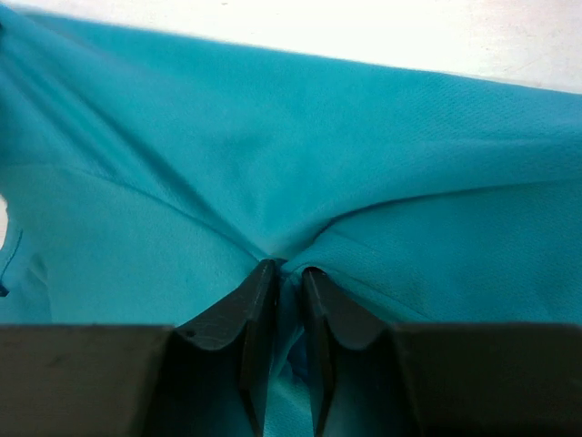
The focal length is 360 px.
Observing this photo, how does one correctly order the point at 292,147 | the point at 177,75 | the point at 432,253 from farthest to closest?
the point at 177,75, the point at 292,147, the point at 432,253

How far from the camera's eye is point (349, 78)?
0.455 ft

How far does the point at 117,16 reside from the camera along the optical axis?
7.57 inches

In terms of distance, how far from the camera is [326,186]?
0.14 meters

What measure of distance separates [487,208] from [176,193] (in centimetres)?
12.4

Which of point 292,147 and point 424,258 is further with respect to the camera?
point 292,147

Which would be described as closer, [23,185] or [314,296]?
[314,296]

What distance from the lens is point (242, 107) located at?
0.15 meters

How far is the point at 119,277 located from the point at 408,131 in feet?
0.48

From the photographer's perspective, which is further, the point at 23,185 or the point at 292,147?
the point at 23,185

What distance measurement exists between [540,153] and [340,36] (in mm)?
86

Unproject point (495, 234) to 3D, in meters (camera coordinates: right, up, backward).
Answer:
(0.069, -0.006, -0.118)

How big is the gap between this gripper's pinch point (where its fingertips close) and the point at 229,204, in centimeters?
3.3

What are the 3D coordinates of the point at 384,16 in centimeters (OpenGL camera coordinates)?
(3.7, 7.8, -13.9)

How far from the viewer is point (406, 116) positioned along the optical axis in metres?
0.13

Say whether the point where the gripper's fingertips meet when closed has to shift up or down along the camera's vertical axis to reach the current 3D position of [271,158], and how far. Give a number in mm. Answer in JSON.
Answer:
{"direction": "up", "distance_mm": 43}

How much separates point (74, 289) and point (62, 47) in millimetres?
128

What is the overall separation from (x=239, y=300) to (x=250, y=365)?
0.088 feet

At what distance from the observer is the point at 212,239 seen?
15.4 cm

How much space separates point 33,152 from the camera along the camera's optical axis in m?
0.19

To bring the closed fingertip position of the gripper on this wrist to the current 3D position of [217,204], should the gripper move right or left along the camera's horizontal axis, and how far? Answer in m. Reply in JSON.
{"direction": "left", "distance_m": 0.028}

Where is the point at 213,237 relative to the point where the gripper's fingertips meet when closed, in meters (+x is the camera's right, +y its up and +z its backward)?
(-0.030, 0.010, -0.004)

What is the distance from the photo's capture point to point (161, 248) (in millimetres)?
164

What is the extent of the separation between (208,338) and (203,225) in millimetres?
91

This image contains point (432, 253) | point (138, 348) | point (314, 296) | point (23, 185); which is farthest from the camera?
point (23, 185)

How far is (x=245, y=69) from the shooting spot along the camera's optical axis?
0.508ft

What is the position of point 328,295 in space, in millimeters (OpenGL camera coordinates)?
(11, -22, -100)
